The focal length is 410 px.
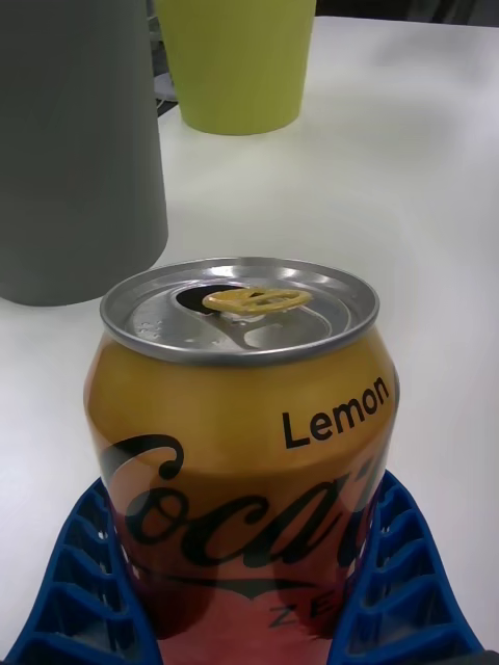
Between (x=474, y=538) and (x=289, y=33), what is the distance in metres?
0.485

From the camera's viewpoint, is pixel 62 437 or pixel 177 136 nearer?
pixel 62 437

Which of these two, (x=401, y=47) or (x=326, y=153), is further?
(x=401, y=47)

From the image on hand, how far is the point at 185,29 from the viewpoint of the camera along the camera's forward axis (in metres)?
0.411

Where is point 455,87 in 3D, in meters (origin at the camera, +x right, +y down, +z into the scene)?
(0.299, -0.356, 0.583)

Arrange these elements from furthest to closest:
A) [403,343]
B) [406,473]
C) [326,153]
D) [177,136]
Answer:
[177,136], [326,153], [403,343], [406,473]

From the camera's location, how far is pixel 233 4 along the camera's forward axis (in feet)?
1.271

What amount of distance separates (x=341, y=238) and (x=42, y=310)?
249 millimetres

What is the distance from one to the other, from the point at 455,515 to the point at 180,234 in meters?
0.293

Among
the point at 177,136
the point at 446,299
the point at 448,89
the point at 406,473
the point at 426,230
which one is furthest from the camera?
the point at 448,89

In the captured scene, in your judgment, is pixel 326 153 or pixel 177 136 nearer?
pixel 326 153

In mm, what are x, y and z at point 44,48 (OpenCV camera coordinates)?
(-95, -134, 189)

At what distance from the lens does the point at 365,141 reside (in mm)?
479

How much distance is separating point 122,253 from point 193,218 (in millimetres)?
102

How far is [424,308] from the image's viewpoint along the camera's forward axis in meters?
0.298

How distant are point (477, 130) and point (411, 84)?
165 mm

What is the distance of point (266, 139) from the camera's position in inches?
19.21

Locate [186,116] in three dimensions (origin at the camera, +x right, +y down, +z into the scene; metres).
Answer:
(-0.077, -0.272, 0.507)

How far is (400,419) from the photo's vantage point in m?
0.238

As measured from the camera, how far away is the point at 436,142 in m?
0.472

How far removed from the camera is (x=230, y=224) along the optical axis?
0.373 meters

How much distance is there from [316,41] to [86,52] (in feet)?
2.401

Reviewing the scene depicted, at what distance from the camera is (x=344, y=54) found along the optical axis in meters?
0.703
